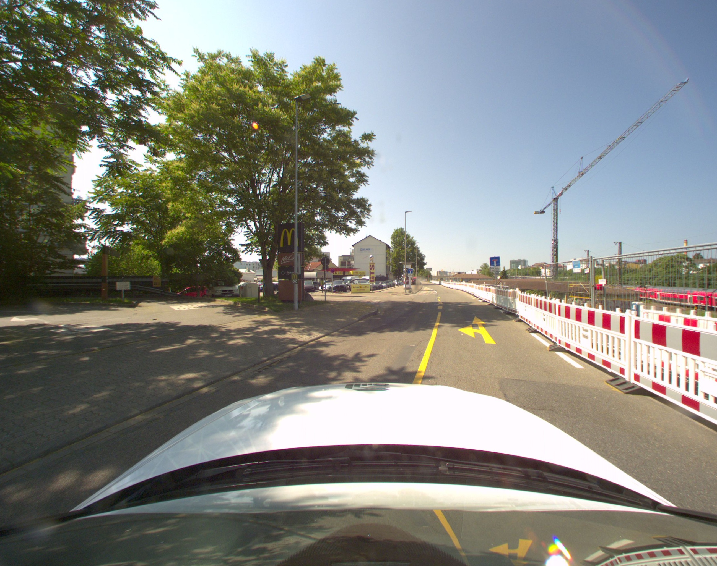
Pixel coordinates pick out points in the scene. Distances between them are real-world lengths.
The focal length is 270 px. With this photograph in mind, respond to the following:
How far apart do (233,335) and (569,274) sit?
9066mm

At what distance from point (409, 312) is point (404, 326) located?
366 centimetres

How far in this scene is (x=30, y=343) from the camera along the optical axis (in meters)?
6.10

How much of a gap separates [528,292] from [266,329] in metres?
8.41

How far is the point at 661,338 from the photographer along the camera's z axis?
3.31 meters

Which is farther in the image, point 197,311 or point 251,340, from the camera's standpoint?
point 197,311

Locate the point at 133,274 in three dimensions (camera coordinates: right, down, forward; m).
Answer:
(-21.69, -0.69, 25.34)

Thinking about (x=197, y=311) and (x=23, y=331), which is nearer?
(x=23, y=331)

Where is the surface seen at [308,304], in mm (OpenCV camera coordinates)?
(-3060, 1275, 14900)

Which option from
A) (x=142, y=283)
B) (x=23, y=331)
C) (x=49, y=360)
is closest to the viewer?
(x=49, y=360)

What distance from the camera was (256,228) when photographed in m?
13.9

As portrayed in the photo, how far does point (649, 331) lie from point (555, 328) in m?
2.67

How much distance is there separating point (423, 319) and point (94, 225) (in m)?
25.2

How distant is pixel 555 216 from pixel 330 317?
89.0 meters

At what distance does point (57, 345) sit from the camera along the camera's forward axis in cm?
586

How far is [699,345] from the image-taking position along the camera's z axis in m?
2.81

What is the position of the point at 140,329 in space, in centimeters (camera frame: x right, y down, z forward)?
(-667, 142, 803)

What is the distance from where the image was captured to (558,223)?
252ft

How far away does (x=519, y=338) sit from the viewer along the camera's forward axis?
6.98 metres

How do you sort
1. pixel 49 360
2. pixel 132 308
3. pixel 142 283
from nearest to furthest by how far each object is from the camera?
pixel 49 360
pixel 132 308
pixel 142 283

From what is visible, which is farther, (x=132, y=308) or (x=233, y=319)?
(x=132, y=308)

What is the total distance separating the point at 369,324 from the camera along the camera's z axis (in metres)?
10.0

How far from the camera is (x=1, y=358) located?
489 cm
